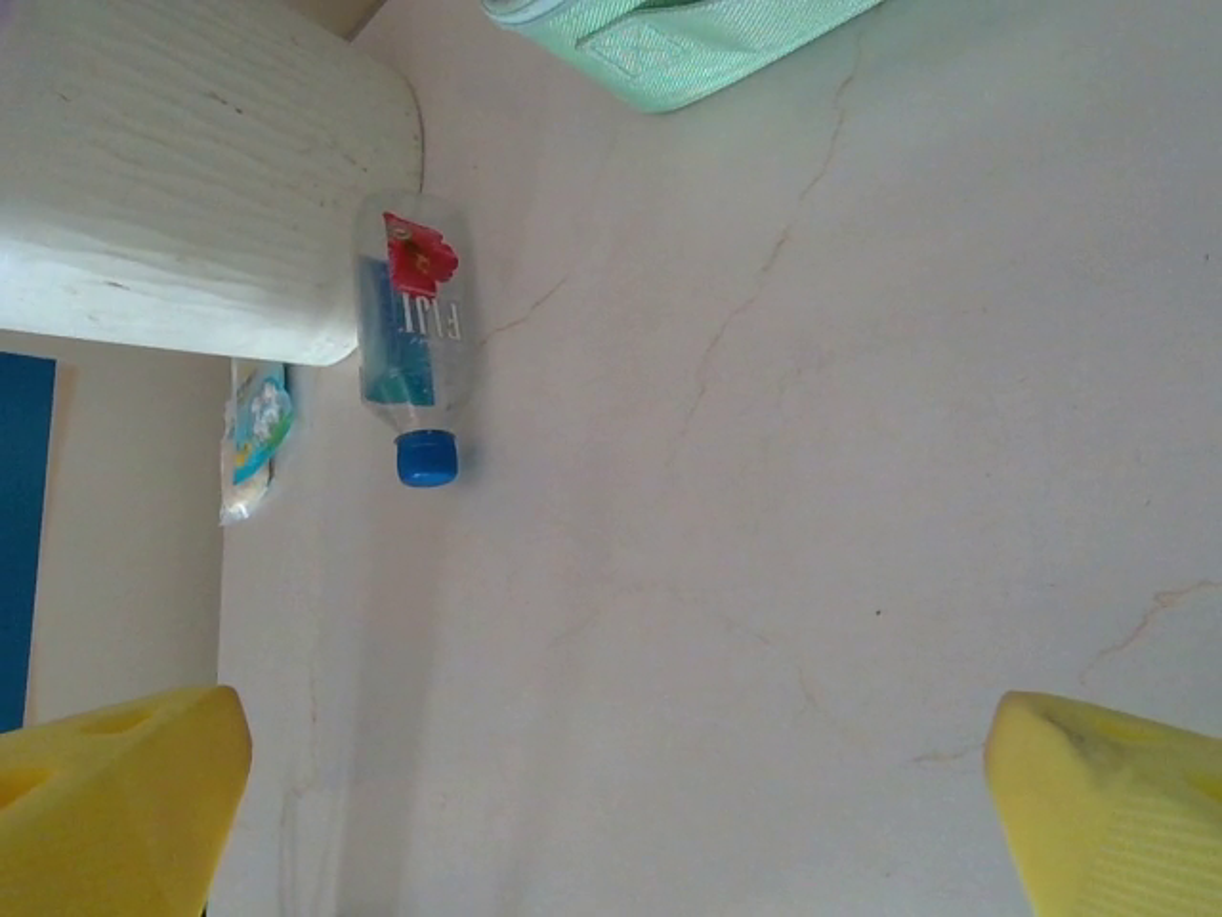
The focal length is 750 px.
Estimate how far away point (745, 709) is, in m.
0.270
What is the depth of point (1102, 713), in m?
0.083
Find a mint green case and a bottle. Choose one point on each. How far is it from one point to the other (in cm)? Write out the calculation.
Mint green case: at (659, 52), depth ≈ 27.7 cm
Bottle: at (413, 266), depth ≈ 39.6 cm
Difference across the image ≈ 13.2 cm
Depth difference = 39.6 - 27.7 = 11.9 cm
Straight-line distance = √(difference across the image² + depth difference²) = √(13.2² + 11.9²) = 17.8 cm
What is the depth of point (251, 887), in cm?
56.6
